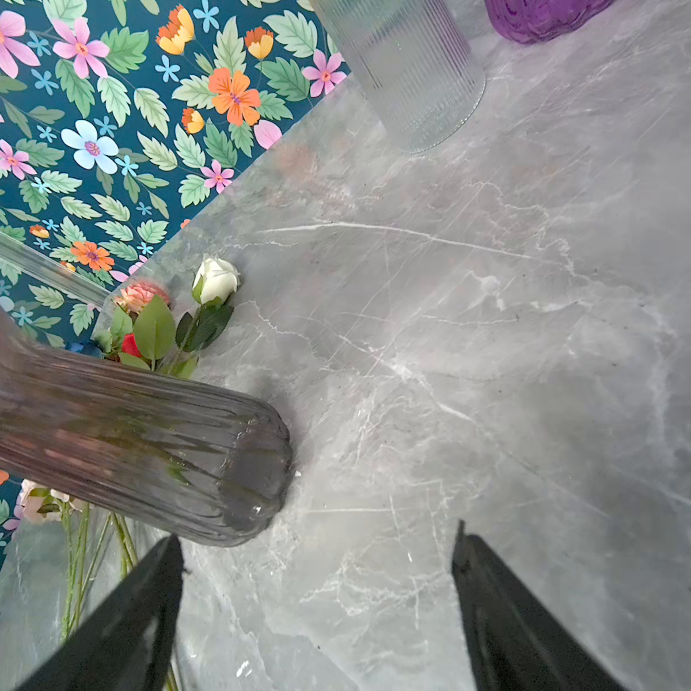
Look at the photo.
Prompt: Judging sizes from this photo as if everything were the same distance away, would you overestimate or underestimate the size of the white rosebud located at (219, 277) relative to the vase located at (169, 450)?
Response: underestimate

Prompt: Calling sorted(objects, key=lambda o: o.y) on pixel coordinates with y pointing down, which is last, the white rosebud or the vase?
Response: the vase

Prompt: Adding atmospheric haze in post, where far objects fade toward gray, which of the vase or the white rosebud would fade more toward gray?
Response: the white rosebud

